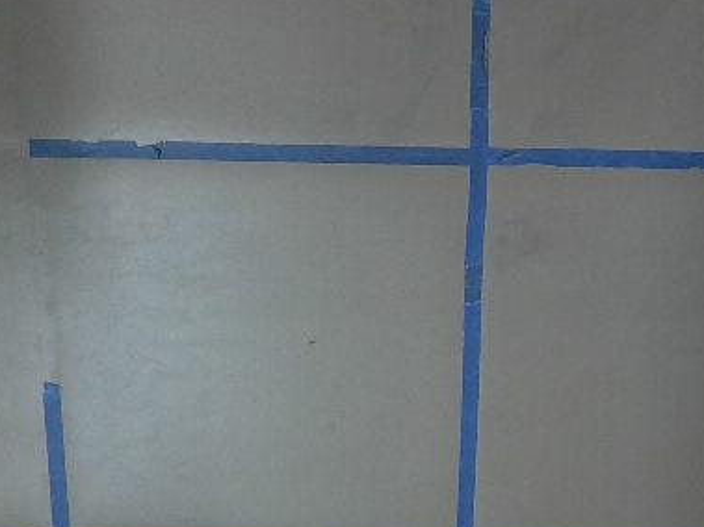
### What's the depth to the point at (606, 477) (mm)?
507 mm, roughly.

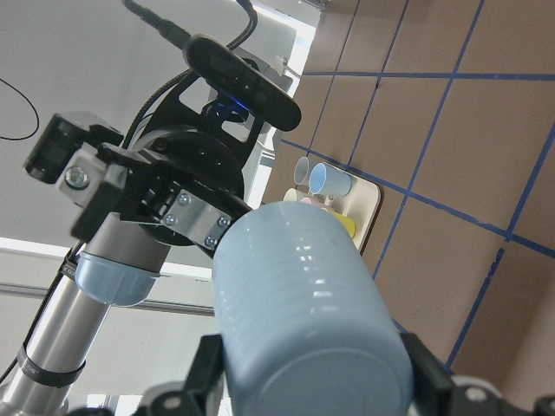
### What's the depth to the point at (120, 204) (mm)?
200 mm, roughly.

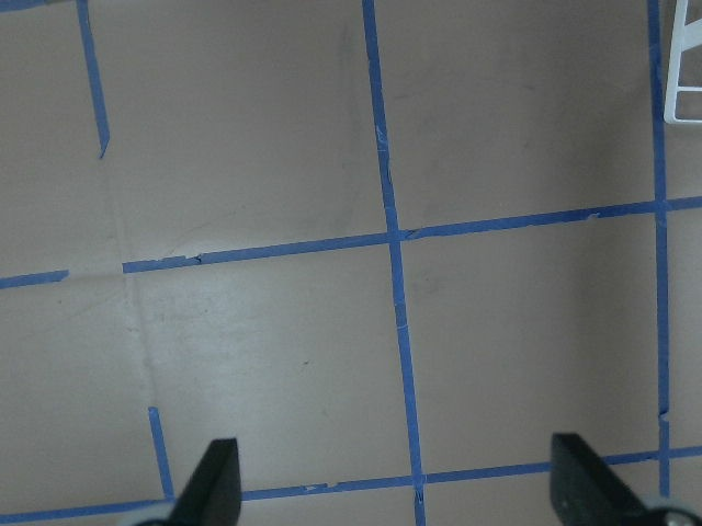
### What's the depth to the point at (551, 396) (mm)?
481 mm, roughly.

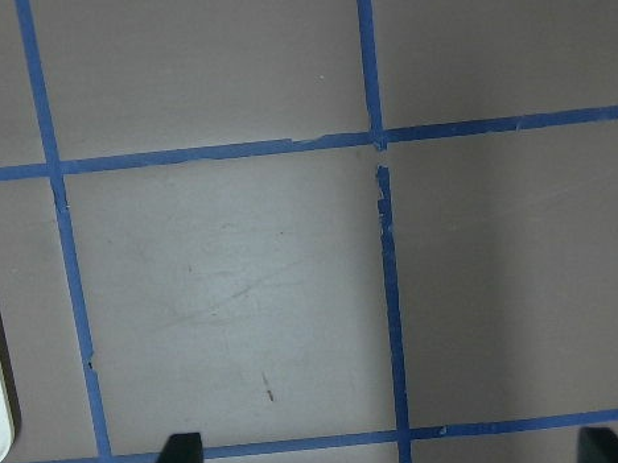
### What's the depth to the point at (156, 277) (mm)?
476 mm, roughly.

